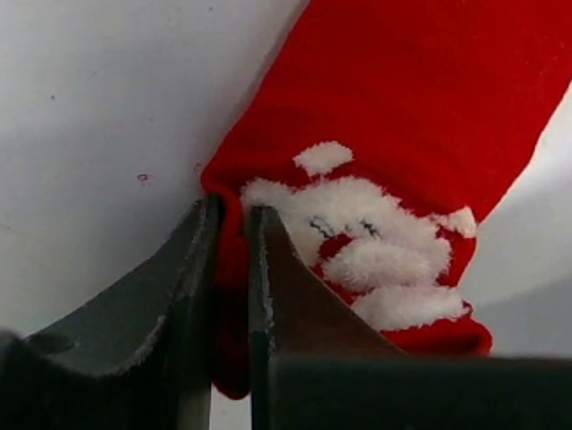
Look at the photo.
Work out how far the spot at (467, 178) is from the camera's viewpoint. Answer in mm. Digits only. 175
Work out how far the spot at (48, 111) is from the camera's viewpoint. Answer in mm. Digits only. 124
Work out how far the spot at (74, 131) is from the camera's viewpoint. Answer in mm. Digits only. 129
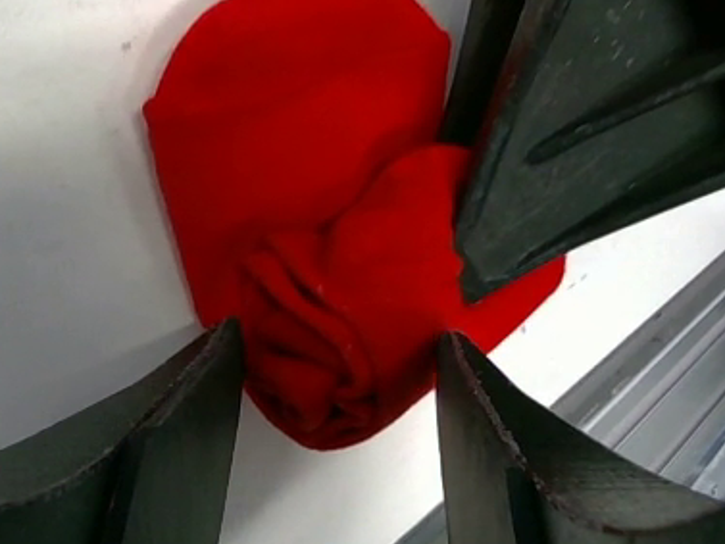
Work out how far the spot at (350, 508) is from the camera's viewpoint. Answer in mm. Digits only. 190
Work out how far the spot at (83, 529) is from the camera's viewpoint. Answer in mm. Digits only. 69
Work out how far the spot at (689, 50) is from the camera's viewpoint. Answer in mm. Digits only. 153
